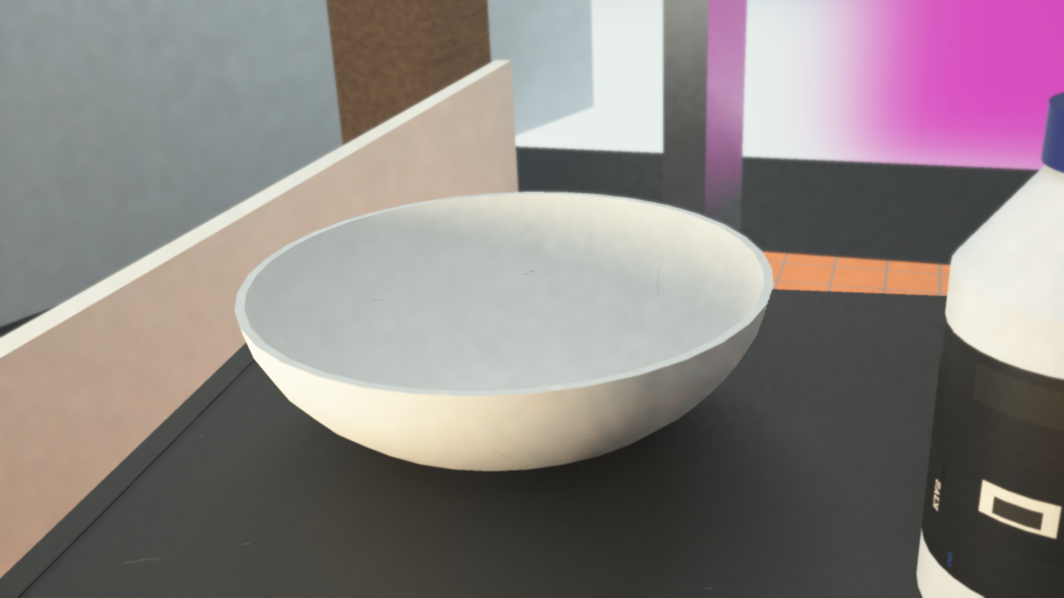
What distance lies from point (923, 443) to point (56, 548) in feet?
0.882

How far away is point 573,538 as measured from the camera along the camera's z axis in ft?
1.039

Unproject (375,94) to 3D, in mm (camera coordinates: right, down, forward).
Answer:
(-393, -514, 2770)

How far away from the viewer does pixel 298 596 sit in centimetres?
29.8

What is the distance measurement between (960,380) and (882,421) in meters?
0.119

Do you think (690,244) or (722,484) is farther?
(690,244)

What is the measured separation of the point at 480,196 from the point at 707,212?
2.776 metres

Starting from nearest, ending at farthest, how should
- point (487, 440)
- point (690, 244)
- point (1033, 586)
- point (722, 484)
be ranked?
point (1033, 586), point (487, 440), point (722, 484), point (690, 244)

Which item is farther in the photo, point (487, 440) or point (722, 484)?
point (722, 484)

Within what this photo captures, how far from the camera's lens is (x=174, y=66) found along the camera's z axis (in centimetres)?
370.6

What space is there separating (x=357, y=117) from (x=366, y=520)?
8.429 ft

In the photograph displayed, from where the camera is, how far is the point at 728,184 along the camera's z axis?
11.472 ft

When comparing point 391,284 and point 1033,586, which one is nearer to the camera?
point 1033,586

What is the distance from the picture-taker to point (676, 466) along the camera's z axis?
0.350m

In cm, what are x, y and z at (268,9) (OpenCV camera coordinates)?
(-94.4, -104.0, 396.4)

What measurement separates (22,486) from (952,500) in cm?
54.2

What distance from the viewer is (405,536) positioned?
321 mm

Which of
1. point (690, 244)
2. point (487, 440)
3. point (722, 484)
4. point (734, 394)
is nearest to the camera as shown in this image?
point (487, 440)

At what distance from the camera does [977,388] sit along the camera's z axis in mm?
249

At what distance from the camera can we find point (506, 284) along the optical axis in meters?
0.447

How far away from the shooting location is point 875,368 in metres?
0.405

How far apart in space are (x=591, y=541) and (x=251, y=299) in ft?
0.462

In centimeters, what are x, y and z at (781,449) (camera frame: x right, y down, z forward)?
(8.1, 4.9, 35.6)
